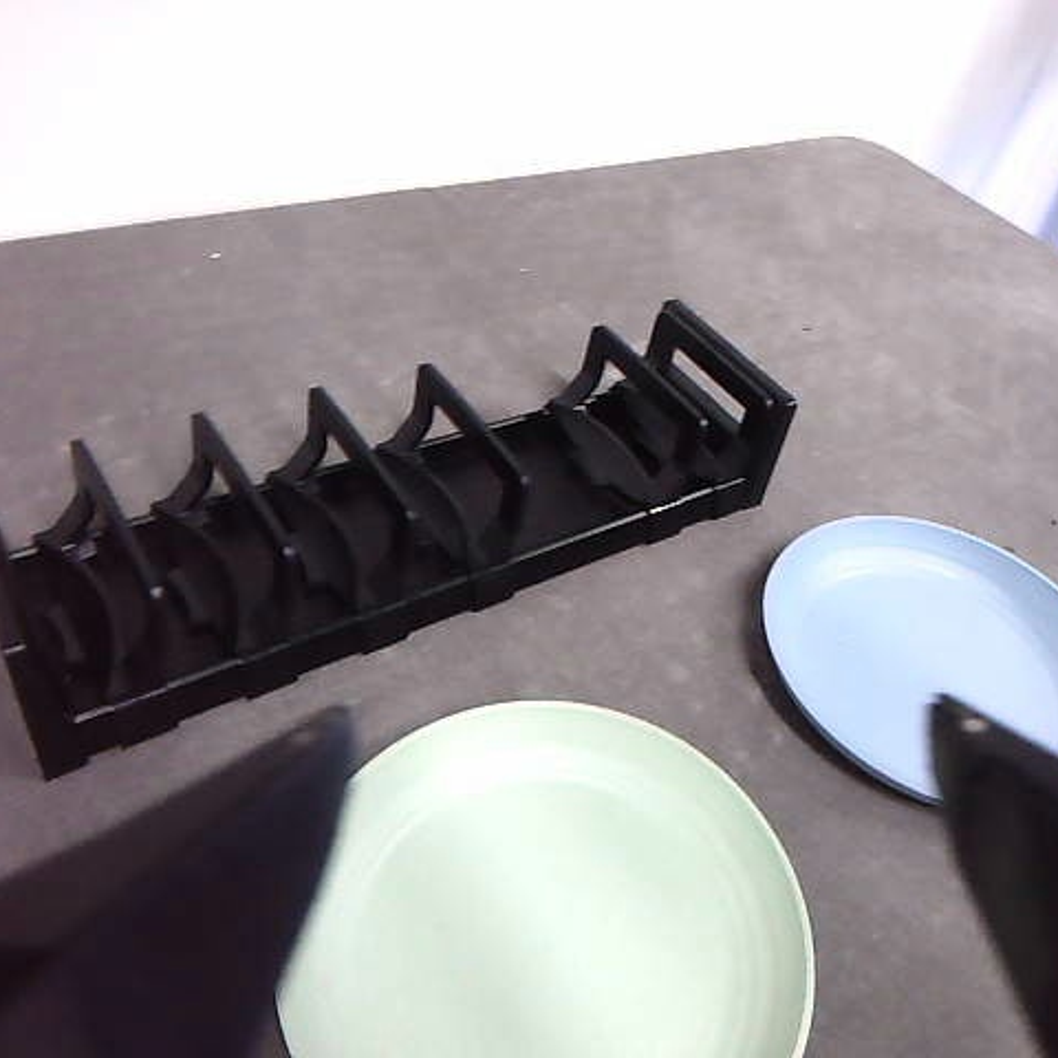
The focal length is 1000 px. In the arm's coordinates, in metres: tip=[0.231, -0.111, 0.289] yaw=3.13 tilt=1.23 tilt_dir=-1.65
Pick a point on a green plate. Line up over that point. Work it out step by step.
Green plate: at (547, 882)
Where the gripper would land: below the image
Offset right in the image: about 0.009 m
Offset up in the image: about 0.135 m
Image right, in the arm's axes = (cos(yaw), sin(yaw)) = (cos(3.13), sin(3.13)) = (-1.000, 0.012)
Image up, in the arm's axes = (-sin(yaw), cos(yaw)) = (-0.012, -1.000)
Move = offset right * image right + offset up * image up = 0.009 * (-1.000, 0.012) + 0.135 * (-0.012, -1.000) = (-0.011, -0.135) m
New position = tip + move = (0.231, -0.111) + (-0.011, -0.135) = (0.220, -0.246) m
Length of the move = sqrt((-0.011)^2 + (-0.135)^2) = 0.135 m
Lined up already (within 0.02 m)? 0.135 >= 0.02, so no
